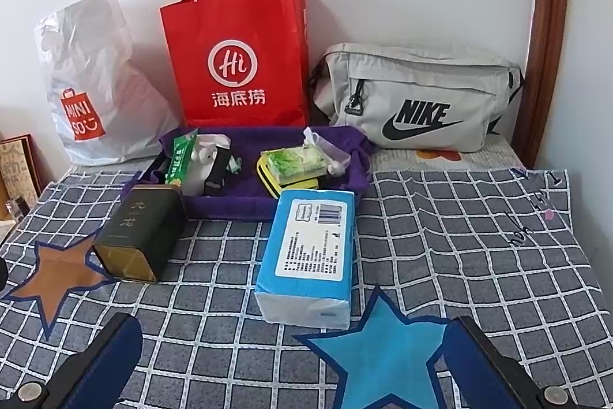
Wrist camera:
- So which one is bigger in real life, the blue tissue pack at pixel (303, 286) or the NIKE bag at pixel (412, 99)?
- The NIKE bag.
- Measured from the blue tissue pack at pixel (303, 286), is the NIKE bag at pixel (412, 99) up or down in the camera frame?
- Up.
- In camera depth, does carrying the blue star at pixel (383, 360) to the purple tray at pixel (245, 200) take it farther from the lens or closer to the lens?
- Farther.
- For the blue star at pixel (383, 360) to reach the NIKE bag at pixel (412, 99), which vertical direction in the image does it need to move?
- Up.
